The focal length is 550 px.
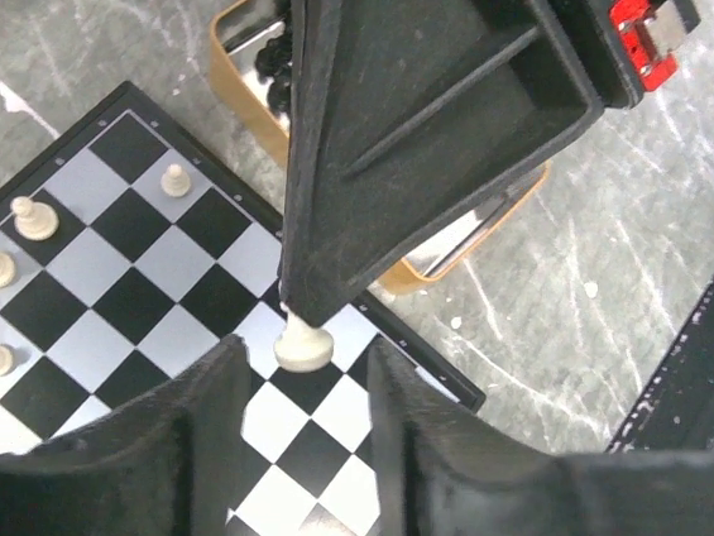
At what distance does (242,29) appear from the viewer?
0.34 m

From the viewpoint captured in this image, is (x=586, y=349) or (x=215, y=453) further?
(x=586, y=349)

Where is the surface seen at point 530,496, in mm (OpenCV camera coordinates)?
(13, 17, 42)

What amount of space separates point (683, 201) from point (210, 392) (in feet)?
1.41

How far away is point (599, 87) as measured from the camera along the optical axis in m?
0.12

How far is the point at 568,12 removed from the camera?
0.349 ft

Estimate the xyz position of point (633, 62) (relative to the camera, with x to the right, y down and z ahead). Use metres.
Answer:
(0.053, -0.039, 0.107)

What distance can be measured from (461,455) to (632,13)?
86mm

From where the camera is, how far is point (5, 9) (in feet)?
1.03

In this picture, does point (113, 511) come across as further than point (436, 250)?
No

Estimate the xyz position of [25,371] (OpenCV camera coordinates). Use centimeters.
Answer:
(-16.7, 5.2, 26.4)

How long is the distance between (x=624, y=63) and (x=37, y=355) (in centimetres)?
28.0

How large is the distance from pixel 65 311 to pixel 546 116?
0.25 metres

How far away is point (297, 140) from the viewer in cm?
11.8

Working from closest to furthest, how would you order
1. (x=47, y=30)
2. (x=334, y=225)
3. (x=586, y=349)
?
(x=334, y=225) → (x=47, y=30) → (x=586, y=349)

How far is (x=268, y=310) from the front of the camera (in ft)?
1.00

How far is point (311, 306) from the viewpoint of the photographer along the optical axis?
130 mm

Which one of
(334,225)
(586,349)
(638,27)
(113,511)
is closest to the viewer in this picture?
(113,511)

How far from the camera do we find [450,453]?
0.242 ft

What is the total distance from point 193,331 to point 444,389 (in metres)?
0.15

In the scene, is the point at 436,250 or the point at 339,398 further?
the point at 436,250

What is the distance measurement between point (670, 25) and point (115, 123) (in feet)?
0.92

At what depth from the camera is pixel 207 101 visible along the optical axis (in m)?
0.34
